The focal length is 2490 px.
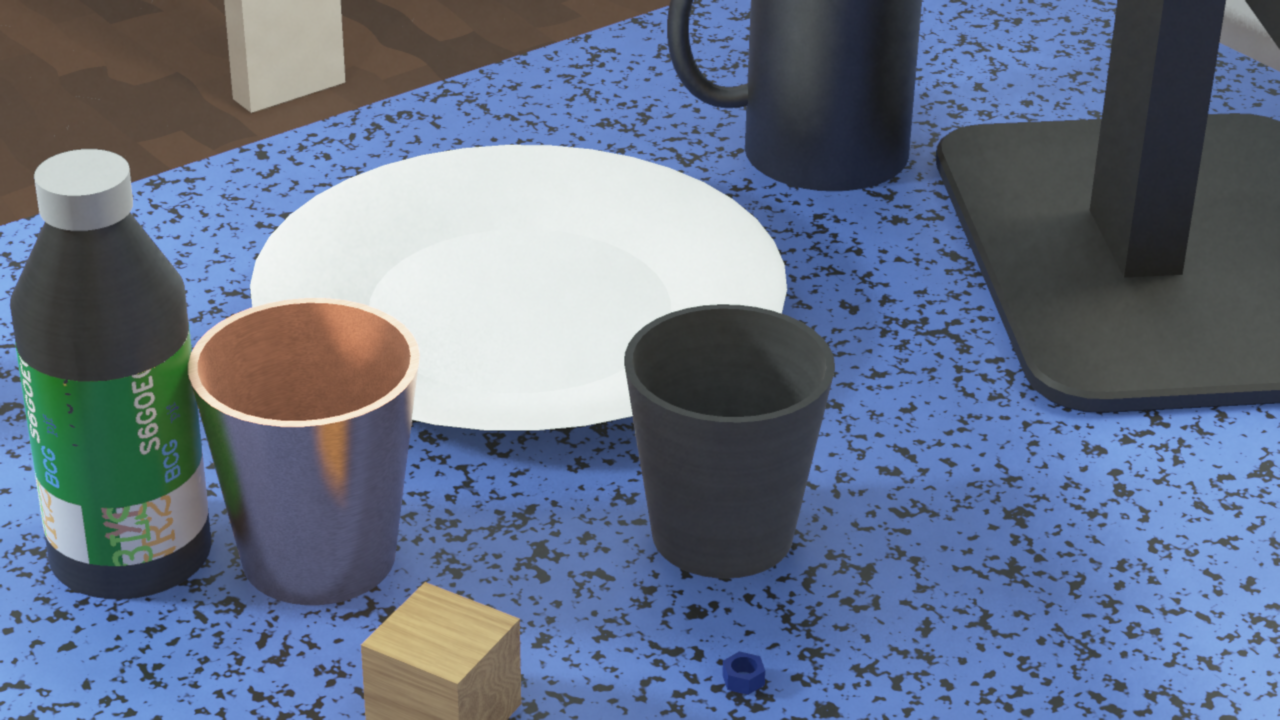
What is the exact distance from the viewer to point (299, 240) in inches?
40.66

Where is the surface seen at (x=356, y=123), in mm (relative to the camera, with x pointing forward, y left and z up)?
(1152, 131, 109)

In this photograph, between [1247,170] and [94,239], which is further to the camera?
[1247,170]

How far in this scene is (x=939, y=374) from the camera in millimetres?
987

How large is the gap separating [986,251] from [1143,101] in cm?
9.6

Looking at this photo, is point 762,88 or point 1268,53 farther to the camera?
point 1268,53

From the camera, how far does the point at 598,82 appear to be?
1.188 meters

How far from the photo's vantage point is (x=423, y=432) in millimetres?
950

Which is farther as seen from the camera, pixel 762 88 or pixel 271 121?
pixel 271 121

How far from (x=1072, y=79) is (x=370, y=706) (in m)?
0.550

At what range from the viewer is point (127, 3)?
2812mm

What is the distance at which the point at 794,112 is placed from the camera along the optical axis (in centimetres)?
108.8

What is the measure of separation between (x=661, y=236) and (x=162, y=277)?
28.8 cm

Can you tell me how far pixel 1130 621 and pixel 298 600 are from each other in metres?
0.288

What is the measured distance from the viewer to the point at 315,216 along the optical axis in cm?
104.7

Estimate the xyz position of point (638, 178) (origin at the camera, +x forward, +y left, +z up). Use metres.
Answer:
(1.079, 0.001, 0.079)

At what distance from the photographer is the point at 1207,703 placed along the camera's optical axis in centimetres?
82.8
